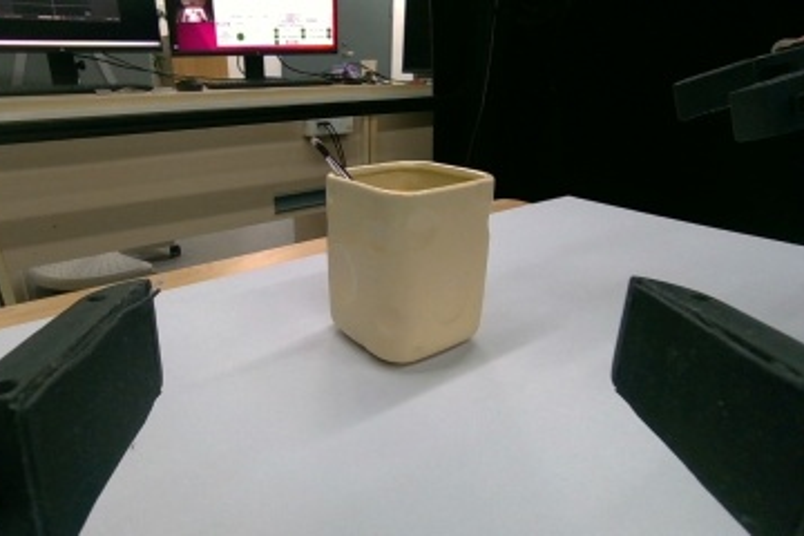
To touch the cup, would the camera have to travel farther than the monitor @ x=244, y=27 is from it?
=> no
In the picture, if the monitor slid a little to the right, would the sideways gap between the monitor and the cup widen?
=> no
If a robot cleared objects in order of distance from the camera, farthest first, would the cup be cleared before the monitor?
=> no
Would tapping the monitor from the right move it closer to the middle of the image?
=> no
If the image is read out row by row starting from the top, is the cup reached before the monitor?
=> no
